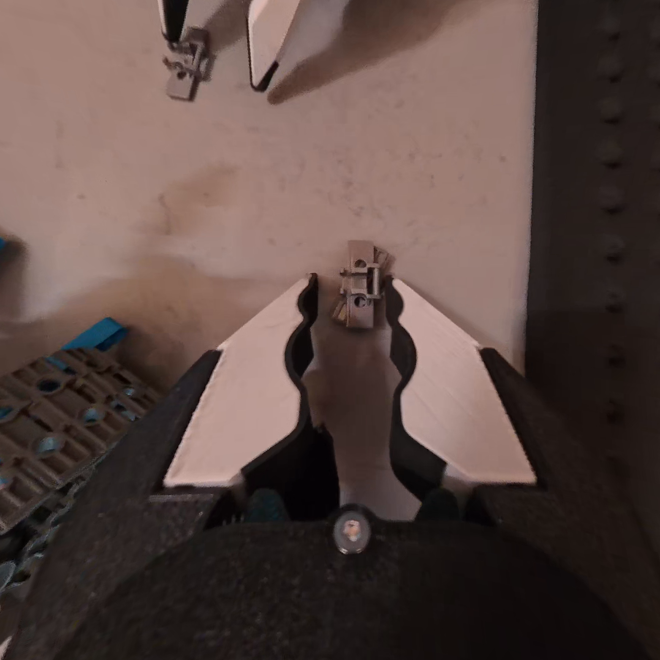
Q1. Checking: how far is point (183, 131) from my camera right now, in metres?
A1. 0.16 metres

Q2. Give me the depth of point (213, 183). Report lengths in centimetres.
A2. 16 centimetres

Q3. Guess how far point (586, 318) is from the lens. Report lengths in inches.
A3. 5 inches

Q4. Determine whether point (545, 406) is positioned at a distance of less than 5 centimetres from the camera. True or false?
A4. false

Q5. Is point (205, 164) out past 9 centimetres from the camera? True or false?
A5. true

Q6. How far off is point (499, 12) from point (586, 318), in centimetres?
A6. 17 centimetres

